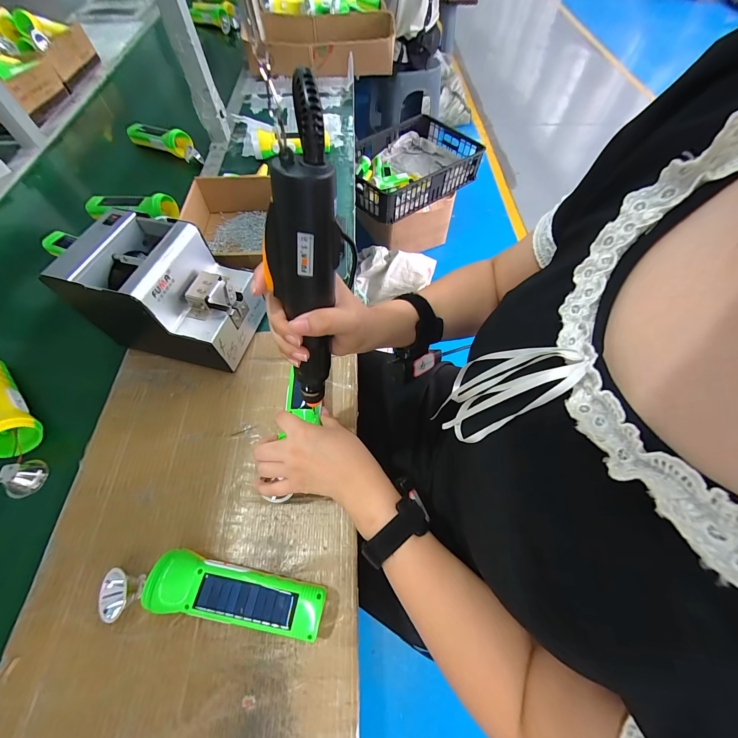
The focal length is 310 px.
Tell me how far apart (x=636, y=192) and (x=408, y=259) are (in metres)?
1.144

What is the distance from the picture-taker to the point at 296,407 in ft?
1.253

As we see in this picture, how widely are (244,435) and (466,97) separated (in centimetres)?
262.5

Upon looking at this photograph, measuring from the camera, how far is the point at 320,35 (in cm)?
99.5

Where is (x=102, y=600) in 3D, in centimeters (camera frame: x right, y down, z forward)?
(-25.7, 22.3, 30.4)

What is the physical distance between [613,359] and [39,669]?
0.544 metres

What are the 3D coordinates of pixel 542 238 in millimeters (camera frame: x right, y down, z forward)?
(166, -125, 301)

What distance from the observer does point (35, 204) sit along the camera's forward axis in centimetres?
74.8

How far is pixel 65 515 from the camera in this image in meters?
0.354

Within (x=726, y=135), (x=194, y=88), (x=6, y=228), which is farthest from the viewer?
(x=6, y=228)

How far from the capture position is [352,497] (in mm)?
303

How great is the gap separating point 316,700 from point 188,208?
727 millimetres

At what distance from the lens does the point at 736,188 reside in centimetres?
15.8

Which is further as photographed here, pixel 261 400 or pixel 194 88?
pixel 194 88

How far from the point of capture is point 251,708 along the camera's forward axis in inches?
11.23

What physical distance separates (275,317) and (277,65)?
3.333 feet

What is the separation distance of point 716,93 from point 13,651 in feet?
2.265

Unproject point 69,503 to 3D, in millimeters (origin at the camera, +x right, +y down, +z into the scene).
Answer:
(-342, 154, 359)

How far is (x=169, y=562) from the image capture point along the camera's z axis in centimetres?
30.7

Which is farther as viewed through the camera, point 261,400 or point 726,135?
point 261,400

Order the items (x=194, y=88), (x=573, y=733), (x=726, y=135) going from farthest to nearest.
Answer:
(x=194, y=88), (x=573, y=733), (x=726, y=135)

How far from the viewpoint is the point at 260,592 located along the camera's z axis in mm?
297

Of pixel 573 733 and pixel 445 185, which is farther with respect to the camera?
pixel 445 185
